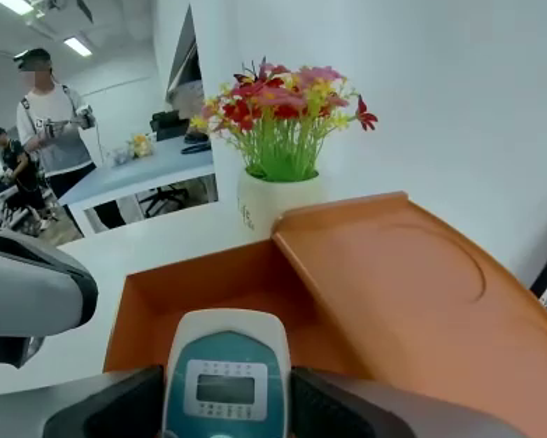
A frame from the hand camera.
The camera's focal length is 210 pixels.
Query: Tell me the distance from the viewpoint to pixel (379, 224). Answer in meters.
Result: Its depth is about 0.164 m.
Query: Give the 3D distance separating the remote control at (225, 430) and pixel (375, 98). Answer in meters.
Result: Just about 0.442 m.
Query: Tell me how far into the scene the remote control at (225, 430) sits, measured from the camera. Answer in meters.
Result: I'd say 0.053 m.
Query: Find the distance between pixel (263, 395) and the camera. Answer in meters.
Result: It's 0.065 m away.
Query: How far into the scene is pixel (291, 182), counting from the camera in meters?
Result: It's roughly 0.223 m from the lens.
